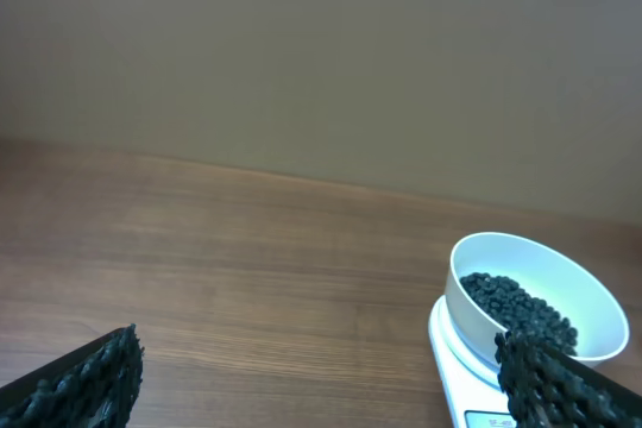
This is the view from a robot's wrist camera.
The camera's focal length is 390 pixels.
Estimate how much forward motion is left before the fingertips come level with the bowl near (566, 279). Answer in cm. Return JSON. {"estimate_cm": 27.7}
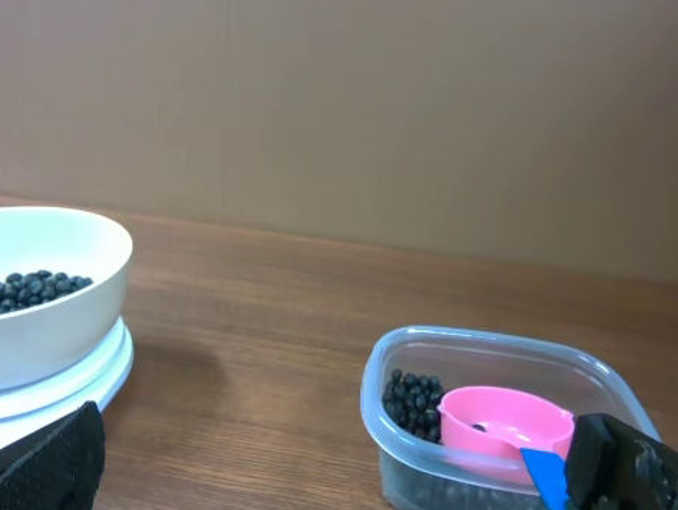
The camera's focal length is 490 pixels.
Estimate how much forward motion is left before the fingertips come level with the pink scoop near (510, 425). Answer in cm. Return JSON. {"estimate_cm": 16.6}
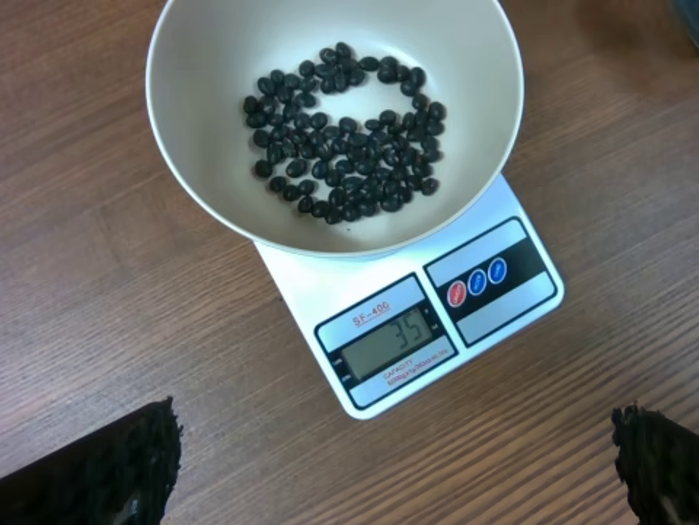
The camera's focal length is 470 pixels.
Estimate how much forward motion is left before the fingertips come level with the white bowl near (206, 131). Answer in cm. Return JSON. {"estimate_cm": 17.6}
